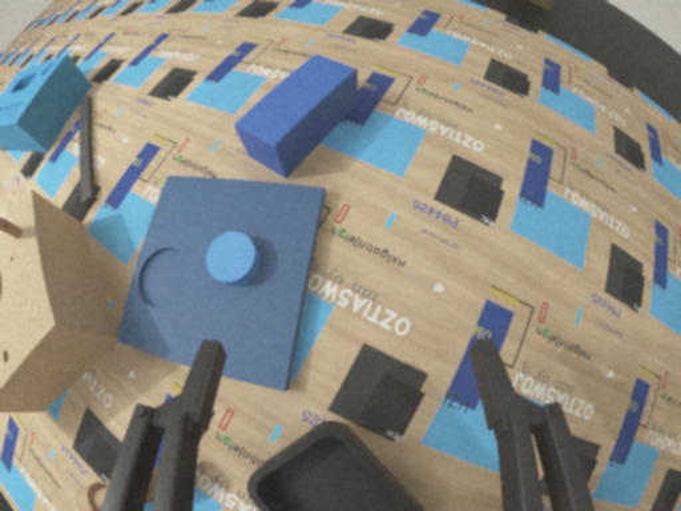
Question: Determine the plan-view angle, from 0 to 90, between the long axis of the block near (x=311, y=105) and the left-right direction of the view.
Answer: Roughly 54°.

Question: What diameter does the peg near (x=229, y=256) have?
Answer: Roughly 1.2 inches.

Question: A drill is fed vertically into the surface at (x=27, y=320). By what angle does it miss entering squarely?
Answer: Roughly 0°.

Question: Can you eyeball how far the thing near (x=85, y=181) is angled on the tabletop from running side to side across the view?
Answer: Roughly 60°.

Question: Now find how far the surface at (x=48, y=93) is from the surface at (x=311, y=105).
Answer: Roughly 13.3 inches.

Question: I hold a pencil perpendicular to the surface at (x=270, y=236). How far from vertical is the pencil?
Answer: Roughly 0°.

